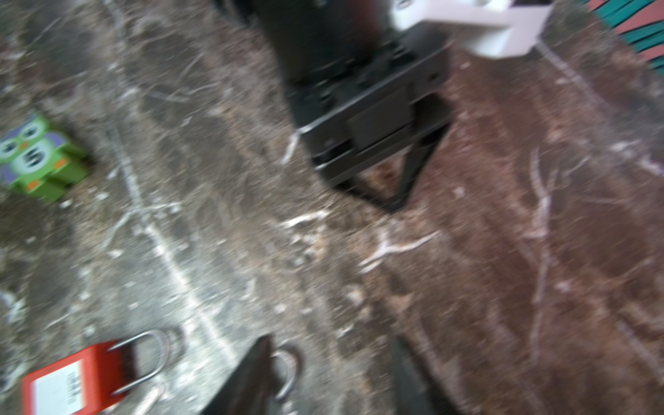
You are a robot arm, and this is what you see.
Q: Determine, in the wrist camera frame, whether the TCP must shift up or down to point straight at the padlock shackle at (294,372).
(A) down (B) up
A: (A)
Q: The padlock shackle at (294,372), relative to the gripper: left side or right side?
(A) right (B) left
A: (B)
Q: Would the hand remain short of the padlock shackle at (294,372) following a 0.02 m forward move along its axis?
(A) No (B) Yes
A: (B)
